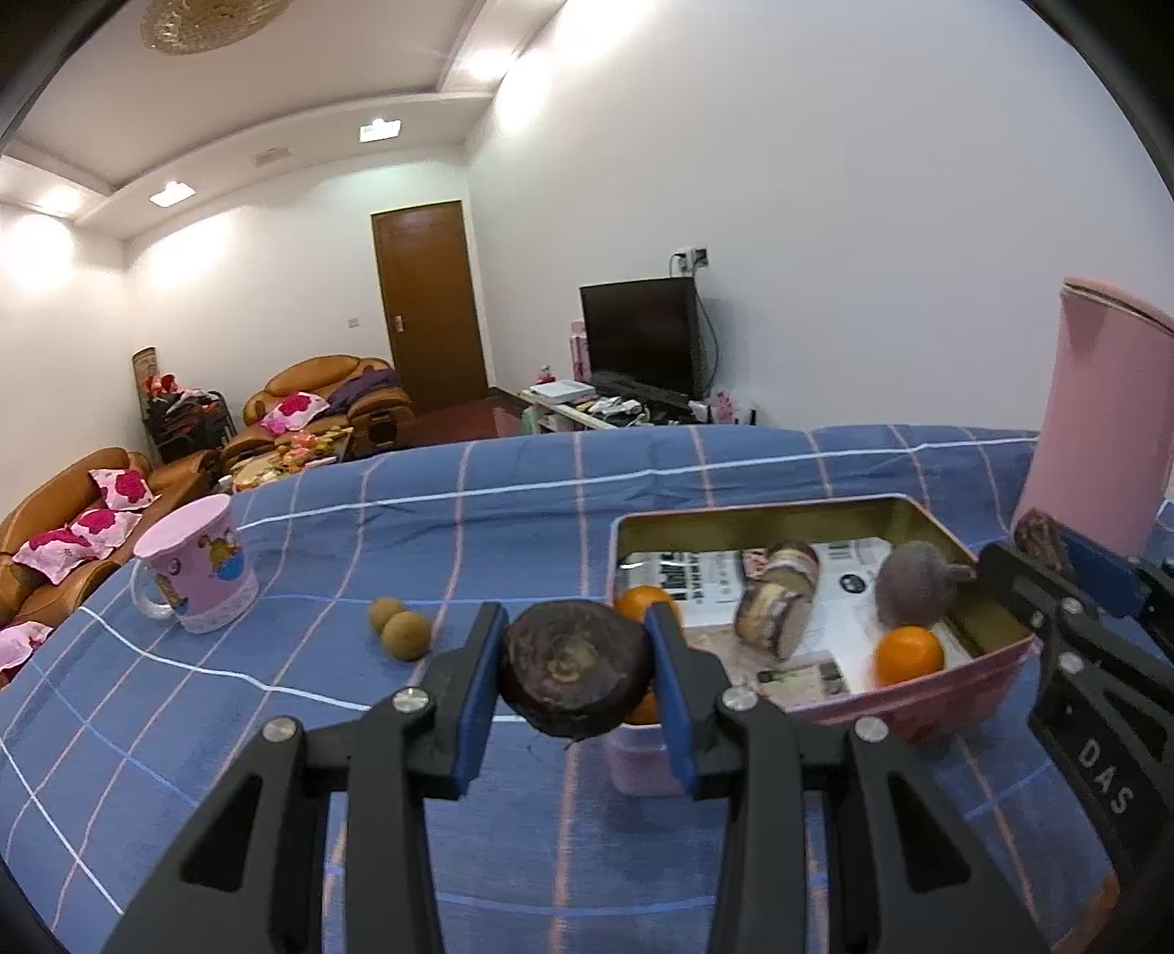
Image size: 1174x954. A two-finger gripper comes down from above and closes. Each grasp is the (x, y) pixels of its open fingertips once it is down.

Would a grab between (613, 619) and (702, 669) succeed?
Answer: No

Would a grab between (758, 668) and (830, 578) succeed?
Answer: Yes

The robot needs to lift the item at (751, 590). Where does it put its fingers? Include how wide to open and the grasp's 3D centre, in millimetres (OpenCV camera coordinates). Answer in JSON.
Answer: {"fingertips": [[734, 597], [828, 625]], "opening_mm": 57, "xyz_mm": [113, 60, 222]}

